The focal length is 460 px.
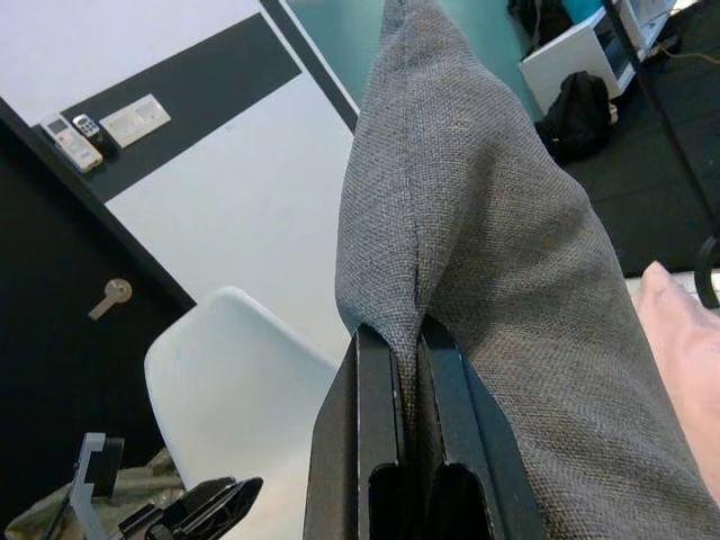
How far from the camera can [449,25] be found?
0.138 m

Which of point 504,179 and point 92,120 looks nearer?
point 504,179

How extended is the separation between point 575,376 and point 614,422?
1.2cm

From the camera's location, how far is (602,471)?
94mm

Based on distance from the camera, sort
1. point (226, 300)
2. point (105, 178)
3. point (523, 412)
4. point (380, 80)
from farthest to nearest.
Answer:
point (105, 178) > point (226, 300) > point (380, 80) > point (523, 412)

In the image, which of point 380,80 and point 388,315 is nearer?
point 388,315

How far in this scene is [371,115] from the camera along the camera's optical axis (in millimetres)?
127

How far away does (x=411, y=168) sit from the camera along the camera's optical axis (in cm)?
10.9

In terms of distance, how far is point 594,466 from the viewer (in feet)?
0.308

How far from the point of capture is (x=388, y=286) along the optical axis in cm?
9.5

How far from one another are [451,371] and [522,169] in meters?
0.074

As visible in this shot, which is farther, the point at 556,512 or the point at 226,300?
the point at 226,300

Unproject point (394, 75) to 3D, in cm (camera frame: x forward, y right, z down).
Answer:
(13.0, 0.9, -5.4)

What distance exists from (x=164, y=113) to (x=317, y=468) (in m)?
1.444

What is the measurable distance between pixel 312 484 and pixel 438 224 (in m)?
0.060

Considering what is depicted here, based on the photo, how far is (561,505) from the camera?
0.281ft

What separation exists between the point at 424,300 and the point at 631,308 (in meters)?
0.077

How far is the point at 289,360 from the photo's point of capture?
2.912ft

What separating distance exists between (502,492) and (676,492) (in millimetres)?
62

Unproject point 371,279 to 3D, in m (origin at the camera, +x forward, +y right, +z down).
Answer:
(0.098, 0.002, 0.003)

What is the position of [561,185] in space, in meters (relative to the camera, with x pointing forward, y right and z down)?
(0.137, 0.060, -0.024)

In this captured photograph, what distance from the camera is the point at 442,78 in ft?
0.408

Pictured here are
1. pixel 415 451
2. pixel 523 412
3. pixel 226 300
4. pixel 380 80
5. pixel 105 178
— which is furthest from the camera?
pixel 105 178
